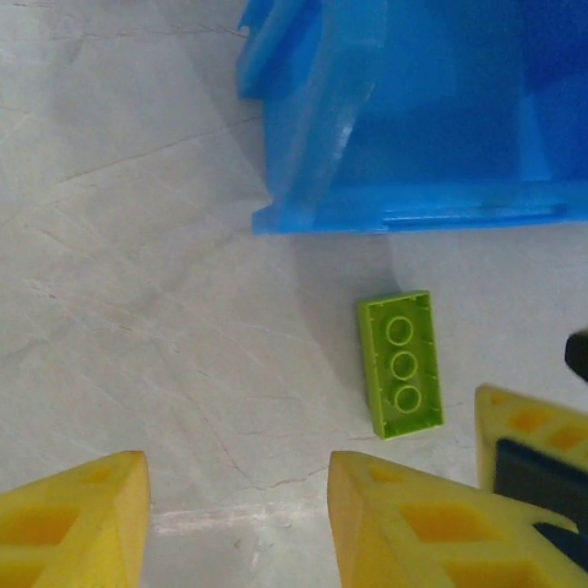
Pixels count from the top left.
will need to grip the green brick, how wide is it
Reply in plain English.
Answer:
About 3.4 cm, judging by the image.
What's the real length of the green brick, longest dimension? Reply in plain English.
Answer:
It's about 6.3 cm long.
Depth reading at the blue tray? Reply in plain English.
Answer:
The blue tray sits about 21.9 cm away.
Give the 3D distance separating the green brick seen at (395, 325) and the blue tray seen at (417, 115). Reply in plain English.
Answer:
About 9.7 cm apart.
